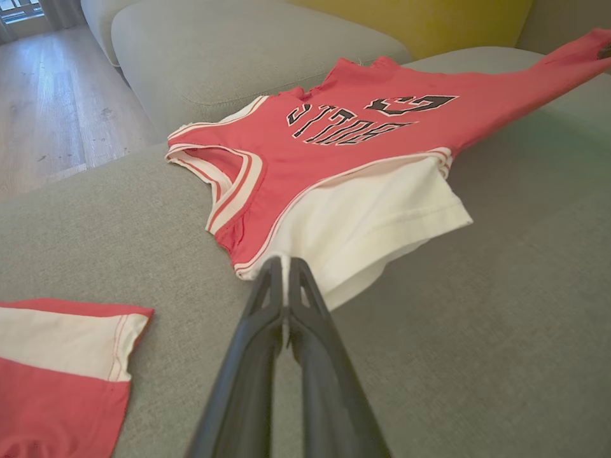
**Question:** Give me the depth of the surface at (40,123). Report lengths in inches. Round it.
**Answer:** approx. 50 in

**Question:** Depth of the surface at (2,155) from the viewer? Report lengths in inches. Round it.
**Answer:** approx. 43 in

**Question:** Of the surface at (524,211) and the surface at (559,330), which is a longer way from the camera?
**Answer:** the surface at (524,211)

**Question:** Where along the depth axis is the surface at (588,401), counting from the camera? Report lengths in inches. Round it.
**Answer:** approx. 7 in

